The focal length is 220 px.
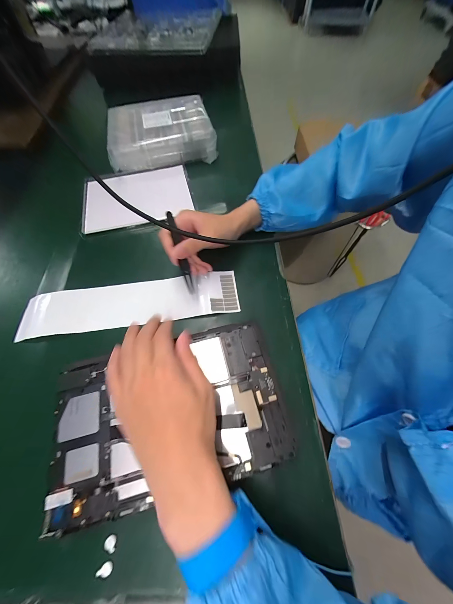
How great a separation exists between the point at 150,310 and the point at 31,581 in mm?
281

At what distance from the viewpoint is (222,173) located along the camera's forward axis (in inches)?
18.52

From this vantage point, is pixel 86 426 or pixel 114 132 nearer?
pixel 86 426

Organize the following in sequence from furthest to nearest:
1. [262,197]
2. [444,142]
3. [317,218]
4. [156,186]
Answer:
[156,186] → [317,218] → [262,197] → [444,142]

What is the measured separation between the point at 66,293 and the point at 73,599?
326 mm

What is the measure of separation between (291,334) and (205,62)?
2.416 ft

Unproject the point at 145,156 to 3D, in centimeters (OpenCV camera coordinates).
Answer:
(-16.9, -30.1, 44.7)

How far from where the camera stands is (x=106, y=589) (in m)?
0.190

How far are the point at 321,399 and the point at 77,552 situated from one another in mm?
348

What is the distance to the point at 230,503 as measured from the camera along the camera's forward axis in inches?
6.16

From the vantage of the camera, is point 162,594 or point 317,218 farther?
point 317,218

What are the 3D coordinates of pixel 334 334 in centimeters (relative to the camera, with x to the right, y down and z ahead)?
(19.9, 6.0, 40.0)

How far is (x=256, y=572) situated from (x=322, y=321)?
1.221ft

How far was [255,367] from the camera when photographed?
25.4 cm

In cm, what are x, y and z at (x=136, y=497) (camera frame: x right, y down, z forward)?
(-8.4, 18.3, 20.3)

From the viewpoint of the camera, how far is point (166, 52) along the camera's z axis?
558 mm

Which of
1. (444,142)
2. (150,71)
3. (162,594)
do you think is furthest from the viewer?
(150,71)

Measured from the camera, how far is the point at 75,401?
0.791ft

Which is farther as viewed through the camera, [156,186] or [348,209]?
[156,186]

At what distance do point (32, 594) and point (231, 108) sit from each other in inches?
38.01

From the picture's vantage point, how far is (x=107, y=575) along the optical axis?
0.196 meters

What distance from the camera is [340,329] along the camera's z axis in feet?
1.301

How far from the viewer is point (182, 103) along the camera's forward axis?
19.73 inches
